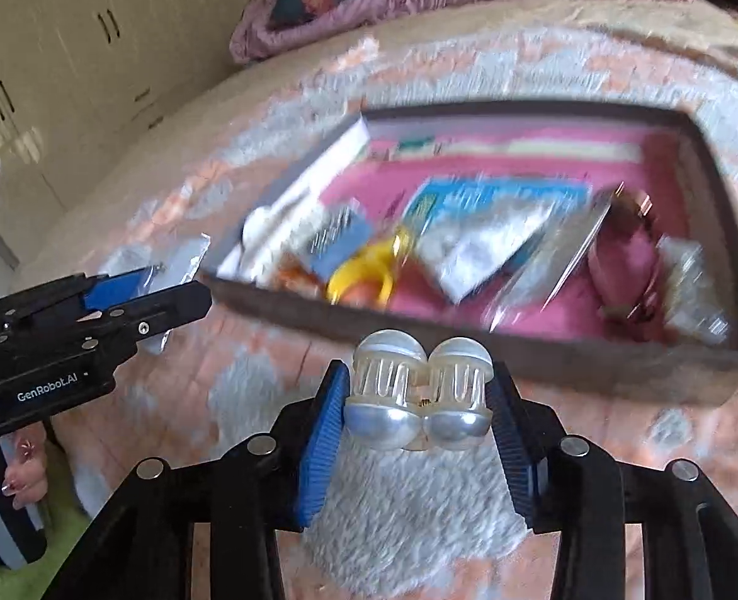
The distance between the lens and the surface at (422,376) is 4.4 inches.
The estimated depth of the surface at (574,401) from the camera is 5.7 inches.
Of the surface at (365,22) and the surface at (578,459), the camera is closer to the surface at (578,459).
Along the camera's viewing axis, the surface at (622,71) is 13.9 inches out.
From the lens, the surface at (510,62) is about 17.7 inches away.
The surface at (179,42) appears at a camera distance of 74.5 inches.
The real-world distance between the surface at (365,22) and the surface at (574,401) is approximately 62.2 inches.
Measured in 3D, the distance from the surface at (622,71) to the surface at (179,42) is 102.4 inches.
